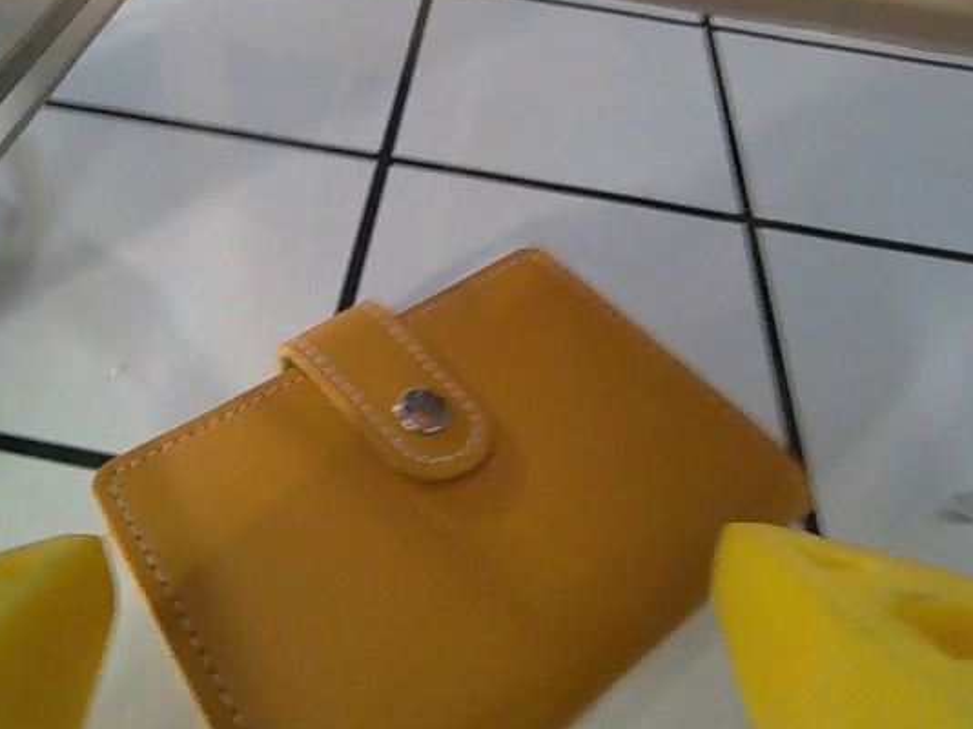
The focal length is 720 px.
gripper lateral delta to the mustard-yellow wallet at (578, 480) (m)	right by 0.030
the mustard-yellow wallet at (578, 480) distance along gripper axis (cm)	3.0
